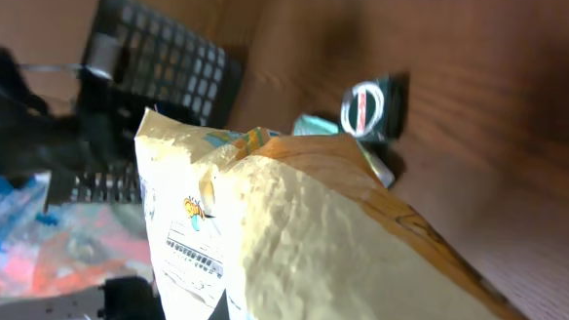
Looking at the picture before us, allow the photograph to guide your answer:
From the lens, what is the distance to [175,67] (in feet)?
1.856

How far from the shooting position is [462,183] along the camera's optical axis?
10.06 inches

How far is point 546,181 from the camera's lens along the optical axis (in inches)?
8.38

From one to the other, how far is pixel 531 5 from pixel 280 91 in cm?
33.3

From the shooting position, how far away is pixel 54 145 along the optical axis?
0.983 ft

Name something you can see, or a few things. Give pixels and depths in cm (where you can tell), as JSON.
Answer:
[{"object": "striped print block", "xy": [193, 254], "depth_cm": 14.1}, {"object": "snack bag", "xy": [288, 230]}]

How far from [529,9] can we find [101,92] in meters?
0.376

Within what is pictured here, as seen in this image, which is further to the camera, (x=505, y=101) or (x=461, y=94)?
(x=461, y=94)

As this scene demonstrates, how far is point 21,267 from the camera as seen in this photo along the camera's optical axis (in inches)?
37.29

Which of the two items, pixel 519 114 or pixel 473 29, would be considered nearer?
pixel 519 114

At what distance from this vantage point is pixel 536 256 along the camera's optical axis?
20.9 cm

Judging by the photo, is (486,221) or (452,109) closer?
(486,221)

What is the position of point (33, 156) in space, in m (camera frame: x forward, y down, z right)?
(0.298, -0.003, -0.244)

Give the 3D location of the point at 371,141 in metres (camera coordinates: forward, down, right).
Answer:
(0.337, -0.019, 0.092)

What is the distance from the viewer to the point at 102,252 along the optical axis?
3.391ft

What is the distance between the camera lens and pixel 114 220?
3.352ft

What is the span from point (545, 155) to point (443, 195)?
0.240 ft

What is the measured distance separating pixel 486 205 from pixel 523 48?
12.1cm
